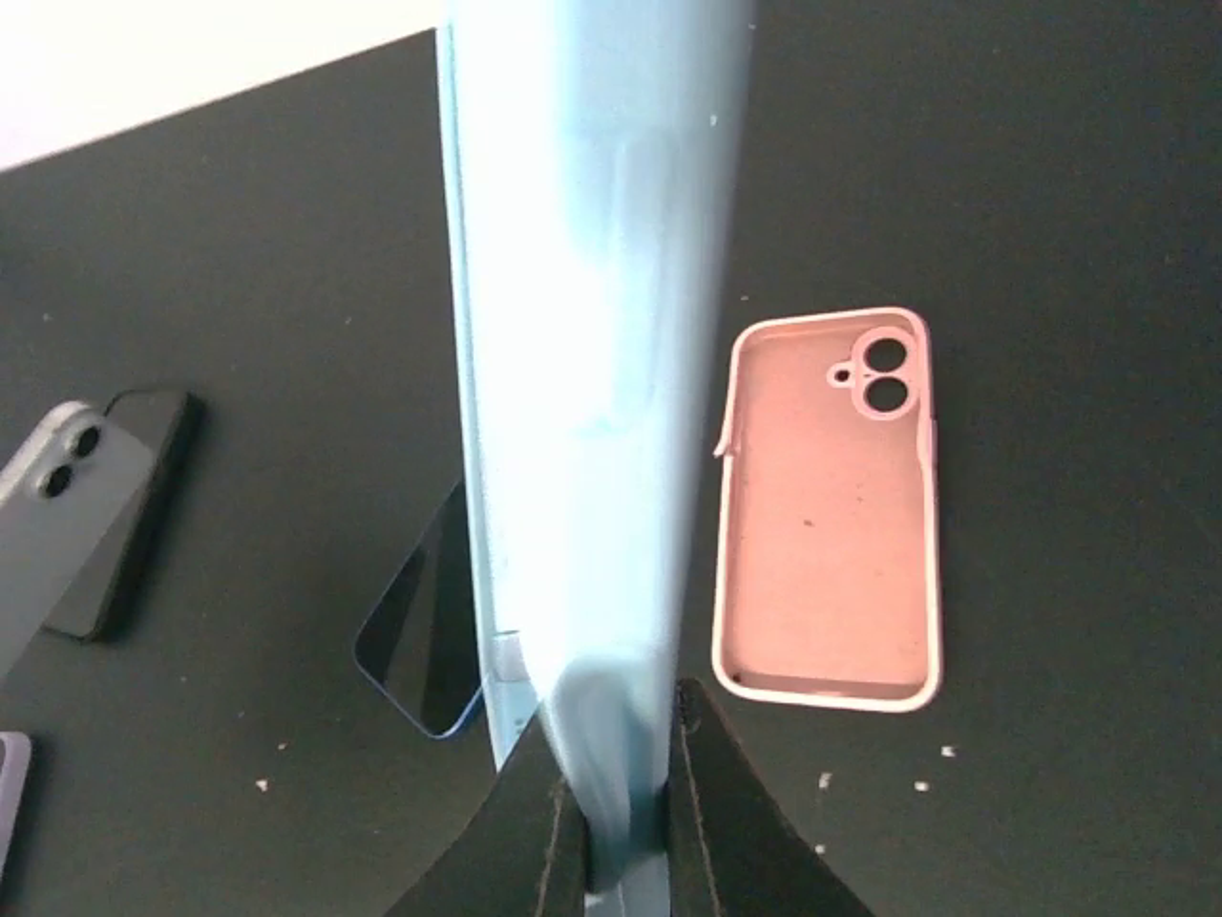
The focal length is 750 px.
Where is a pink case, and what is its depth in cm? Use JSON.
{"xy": [829, 619], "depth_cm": 26.3}
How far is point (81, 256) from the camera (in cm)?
58.3
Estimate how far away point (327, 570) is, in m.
0.365
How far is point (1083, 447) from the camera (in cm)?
25.5
